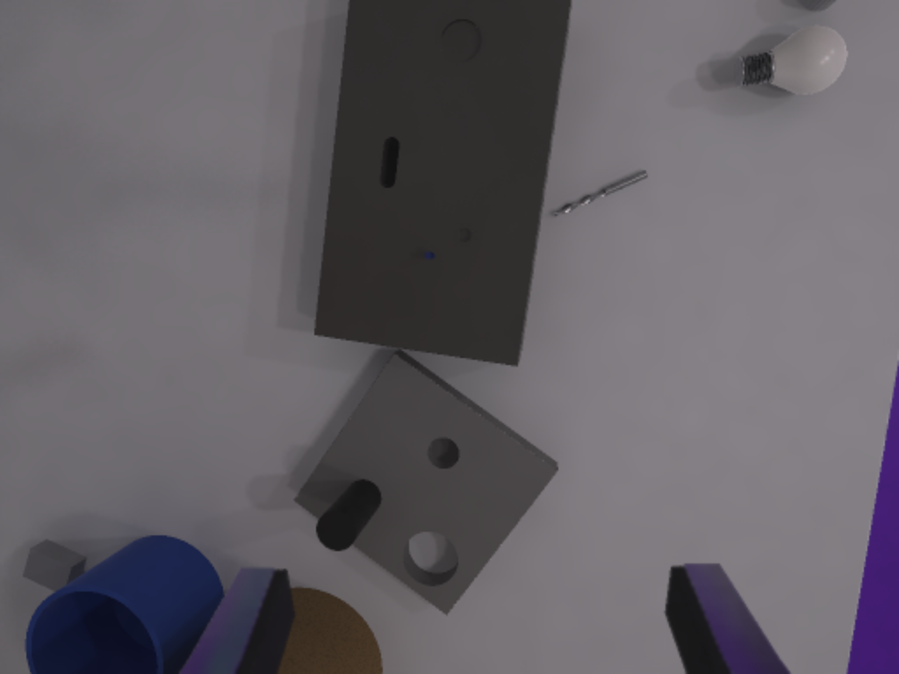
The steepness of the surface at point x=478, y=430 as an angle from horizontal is 0 deg.
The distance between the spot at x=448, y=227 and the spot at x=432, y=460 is 15 centimeters.
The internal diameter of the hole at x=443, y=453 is 2 centimeters.
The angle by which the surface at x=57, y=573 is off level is 1 deg.
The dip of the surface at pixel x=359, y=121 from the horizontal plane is 0 deg.
